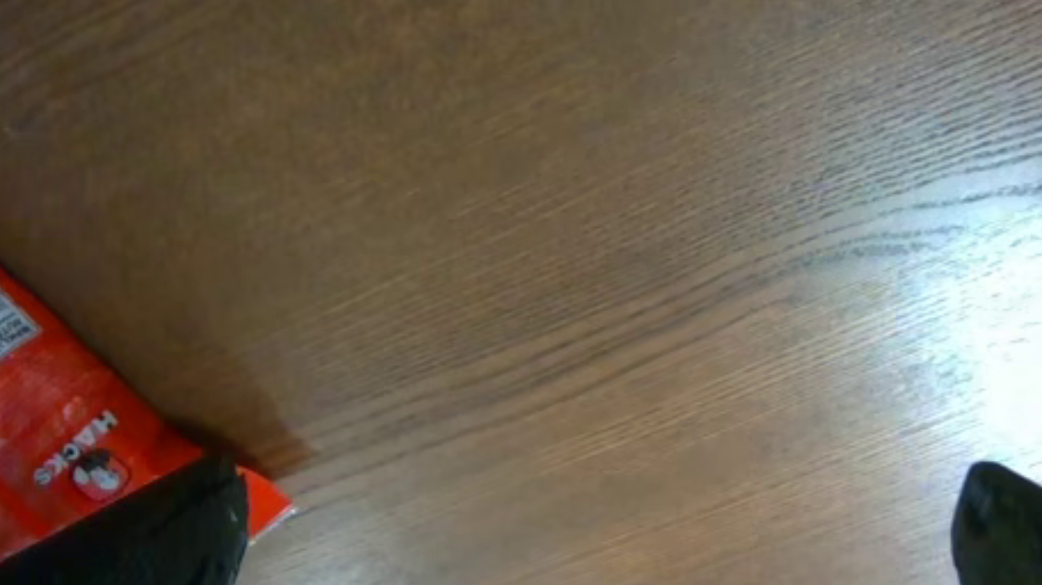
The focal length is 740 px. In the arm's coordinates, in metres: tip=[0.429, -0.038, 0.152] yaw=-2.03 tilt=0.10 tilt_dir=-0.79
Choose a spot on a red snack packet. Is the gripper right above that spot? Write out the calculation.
Red snack packet: pixel (17, 435)
Spot straight below the gripper: (584, 175)
Gap right in the image: about -0.190 m
Gap up in the image: about -0.081 m
Image right, in the arm's axes = (cos(yaw), sin(yaw)) = (cos(-2.03), sin(-2.03)) = (-0.443, -0.896)
Image up, in the arm's axes = (-sin(yaw), cos(yaw)) = (0.896, -0.443)
Move = gap right * image right + gap up * image up = -0.190 * (-0.443, -0.896) + (-0.081) * (0.896, -0.443) = (0.012, 0.206) m
Goal = tip + move = (0.429, -0.038) + (0.012, 0.206) = (0.441, 0.168) m
Length of the move = sqrt(0.012^2 + 0.206^2) = 0.206 m
Lined up (within 0.02 m)? 0.206 >= 0.02, so no
